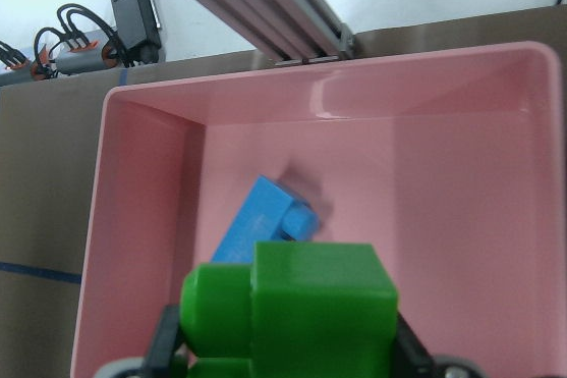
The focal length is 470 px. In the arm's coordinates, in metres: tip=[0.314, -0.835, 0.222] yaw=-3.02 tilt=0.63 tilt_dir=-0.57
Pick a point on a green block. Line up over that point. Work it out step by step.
Green block: at (292, 321)
Going straight down, the gripper lands at: (278, 327)
Offset right in the image ≈ 0.025 m
Offset up in the image ≈ 0.005 m
Image right, in the arm's axes = (cos(yaw), sin(yaw)) = (cos(-3.02), sin(-3.02)) = (-0.993, -0.121)
Image up, in the arm's axes = (-sin(yaw), cos(yaw)) = (0.121, -0.993)
Move = offset right × image right + offset up × image up = 0.025 × (-0.993, -0.121) + 0.005 × (0.121, -0.993) = (-0.024, -0.008) m
New position = tip + move = (0.314, -0.835) + (-0.024, -0.008) = (0.290, -0.843) m
Length of the move = √((-0.024)² + (-0.008)²) = 0.025 m
Lined up before the move (within 0.02 m)? 0.025 ≥ 0.02, so no
